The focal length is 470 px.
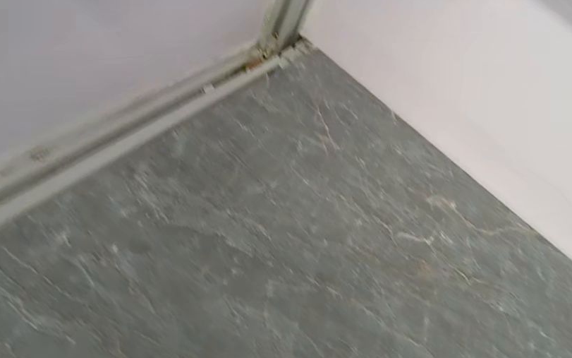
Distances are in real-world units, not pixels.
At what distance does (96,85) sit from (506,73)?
380mm

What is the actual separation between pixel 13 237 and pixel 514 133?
450 mm

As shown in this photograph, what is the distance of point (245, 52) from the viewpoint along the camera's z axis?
493 millimetres

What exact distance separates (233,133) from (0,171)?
0.534 feet

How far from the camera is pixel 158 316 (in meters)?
0.28

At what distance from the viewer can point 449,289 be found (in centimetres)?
37.9

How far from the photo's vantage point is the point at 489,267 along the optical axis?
41.5cm

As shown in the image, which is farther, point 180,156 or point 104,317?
point 180,156

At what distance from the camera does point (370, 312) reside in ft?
1.11

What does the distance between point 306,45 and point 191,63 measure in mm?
137

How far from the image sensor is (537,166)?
0.48 metres

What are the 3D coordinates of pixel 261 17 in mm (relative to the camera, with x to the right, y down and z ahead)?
(-23, -161, 522)

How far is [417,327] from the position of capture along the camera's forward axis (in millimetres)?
344

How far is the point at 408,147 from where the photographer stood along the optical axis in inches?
18.96

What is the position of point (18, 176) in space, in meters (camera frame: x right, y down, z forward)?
(-0.169, -0.001, 0.323)

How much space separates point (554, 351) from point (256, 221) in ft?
0.90

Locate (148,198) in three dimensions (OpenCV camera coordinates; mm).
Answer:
(-91, 13, 334)

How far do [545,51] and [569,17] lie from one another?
0.03 m

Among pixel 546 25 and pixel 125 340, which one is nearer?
pixel 125 340

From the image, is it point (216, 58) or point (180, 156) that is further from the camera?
point (216, 58)

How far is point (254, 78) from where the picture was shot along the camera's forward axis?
458mm

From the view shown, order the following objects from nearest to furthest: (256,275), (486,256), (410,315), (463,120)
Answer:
(256,275) → (410,315) → (486,256) → (463,120)

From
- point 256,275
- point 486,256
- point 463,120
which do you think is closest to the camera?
point 256,275
